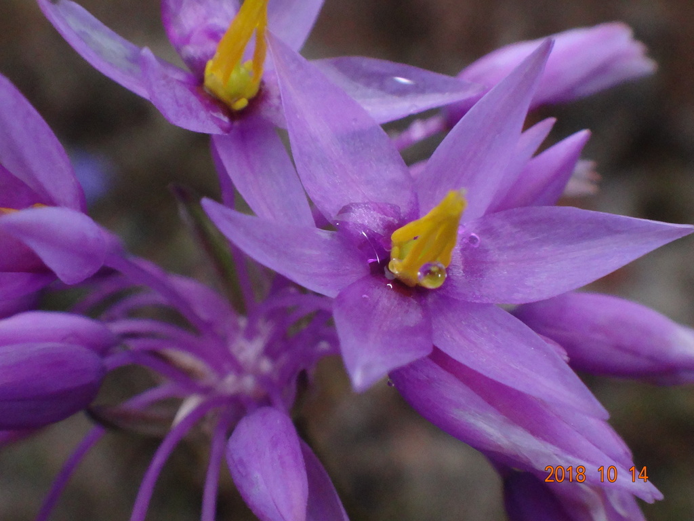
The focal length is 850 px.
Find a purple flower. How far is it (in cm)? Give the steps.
Location: (450, 264)
Edge pixels: (272, 41), (658, 493)
Size in the image = √((658 − 272)² + (493 − 41)²) = 594 px
True size ≈ 3.6 cm
Distance from the camera = focal length × true size / size in the image = 850 × 3.6 / 594 = 5.2 cm
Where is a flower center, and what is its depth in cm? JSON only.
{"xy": [427, 243], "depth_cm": 5.2}
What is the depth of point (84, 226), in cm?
5.0
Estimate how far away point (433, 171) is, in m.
0.05
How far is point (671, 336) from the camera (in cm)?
5.7
